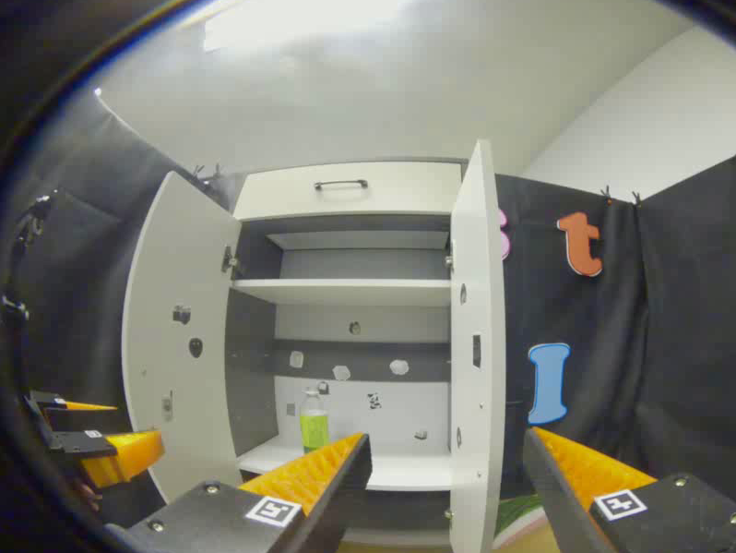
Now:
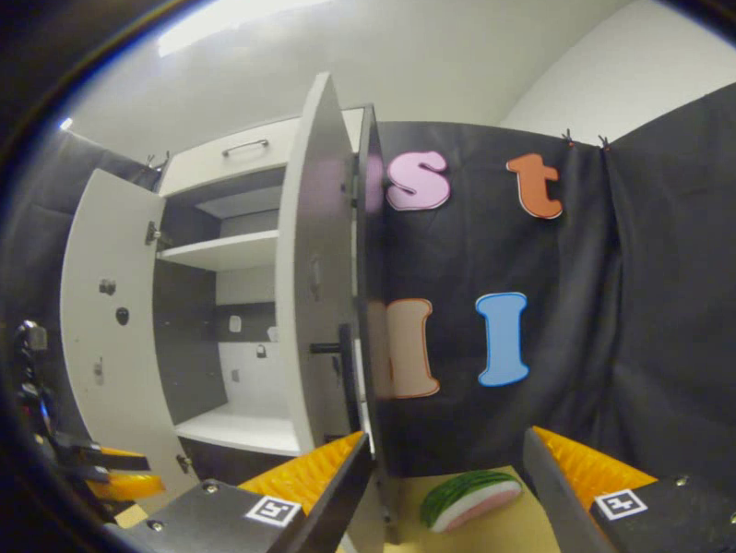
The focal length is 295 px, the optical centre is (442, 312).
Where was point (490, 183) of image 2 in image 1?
[542, 240]
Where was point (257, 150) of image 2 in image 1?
[355, 191]
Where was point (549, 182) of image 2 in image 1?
[591, 240]
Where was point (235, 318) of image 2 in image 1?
[297, 354]
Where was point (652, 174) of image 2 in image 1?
[679, 235]
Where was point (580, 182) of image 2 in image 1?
[617, 240]
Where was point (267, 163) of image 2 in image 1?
[367, 208]
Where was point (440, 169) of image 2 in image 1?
[502, 225]
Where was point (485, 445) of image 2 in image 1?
[523, 478]
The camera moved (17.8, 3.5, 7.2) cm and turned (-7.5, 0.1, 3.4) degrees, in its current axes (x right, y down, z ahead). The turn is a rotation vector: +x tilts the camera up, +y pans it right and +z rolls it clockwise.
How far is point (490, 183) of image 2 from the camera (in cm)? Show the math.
Match in image 1: (542, 240)
Lens distortion: too large to triangulate
Depth by eye ~ 84.0 cm
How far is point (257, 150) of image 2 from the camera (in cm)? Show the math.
Match in image 1: (355, 191)
Lens distortion: too large to triangulate
Depth by eye ~ 42.9 cm
